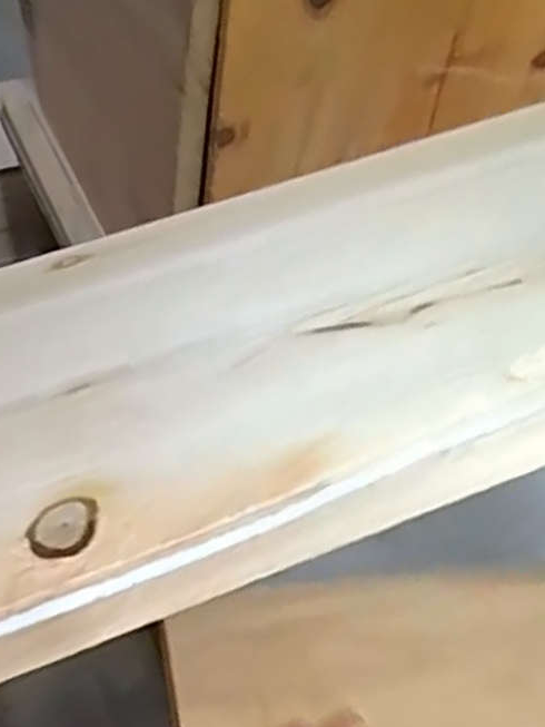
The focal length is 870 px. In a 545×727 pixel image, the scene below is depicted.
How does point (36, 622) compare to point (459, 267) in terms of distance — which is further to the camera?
point (459, 267)

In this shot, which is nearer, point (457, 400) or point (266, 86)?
point (457, 400)

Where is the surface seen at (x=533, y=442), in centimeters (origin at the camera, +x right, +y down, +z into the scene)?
(6.2, 1.9, 21.1)

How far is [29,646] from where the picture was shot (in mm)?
204

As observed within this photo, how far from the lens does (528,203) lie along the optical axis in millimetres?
289

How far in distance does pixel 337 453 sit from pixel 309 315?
76 millimetres

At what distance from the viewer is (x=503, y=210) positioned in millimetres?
288

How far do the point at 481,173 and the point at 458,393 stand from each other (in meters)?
0.139

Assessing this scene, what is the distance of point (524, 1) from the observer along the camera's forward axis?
1.717 feet

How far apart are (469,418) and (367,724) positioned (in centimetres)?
25.3

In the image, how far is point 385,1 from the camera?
1.579 feet

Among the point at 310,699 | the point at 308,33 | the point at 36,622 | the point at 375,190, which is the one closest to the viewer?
the point at 36,622

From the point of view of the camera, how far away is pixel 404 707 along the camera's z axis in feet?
1.416

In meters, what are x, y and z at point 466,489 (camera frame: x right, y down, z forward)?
(0.046, 0.029, 0.209)

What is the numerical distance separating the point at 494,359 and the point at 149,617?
105 millimetres

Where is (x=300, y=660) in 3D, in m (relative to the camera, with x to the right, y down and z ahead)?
(0.014, 0.142, 0.439)

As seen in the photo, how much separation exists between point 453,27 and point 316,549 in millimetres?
404

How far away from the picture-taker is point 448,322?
244 mm

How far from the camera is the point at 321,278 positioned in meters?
0.294

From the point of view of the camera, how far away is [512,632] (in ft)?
1.537

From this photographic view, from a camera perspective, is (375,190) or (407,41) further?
(407,41)

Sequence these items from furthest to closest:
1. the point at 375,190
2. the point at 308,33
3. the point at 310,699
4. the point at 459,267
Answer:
the point at 308,33 → the point at 310,699 → the point at 375,190 → the point at 459,267
